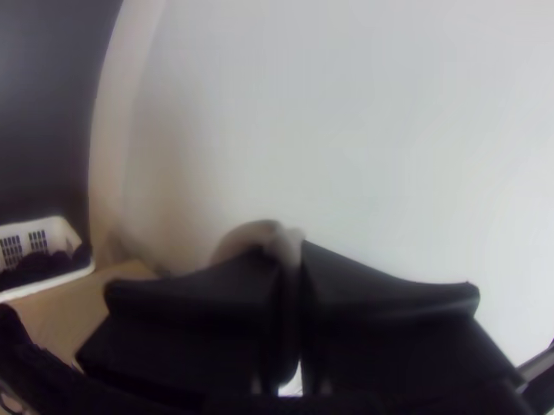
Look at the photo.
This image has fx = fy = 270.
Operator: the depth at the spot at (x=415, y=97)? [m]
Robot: Looks like 0.400 meters.
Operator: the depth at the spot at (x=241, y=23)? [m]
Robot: Looks like 0.564 meters.
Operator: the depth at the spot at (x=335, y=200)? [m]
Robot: Looks like 0.522 meters.
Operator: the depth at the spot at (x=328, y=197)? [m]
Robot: Looks like 0.529 meters.
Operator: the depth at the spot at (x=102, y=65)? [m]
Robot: Looks like 1.085 meters.
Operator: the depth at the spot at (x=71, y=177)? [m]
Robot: Looks like 1.216 meters.
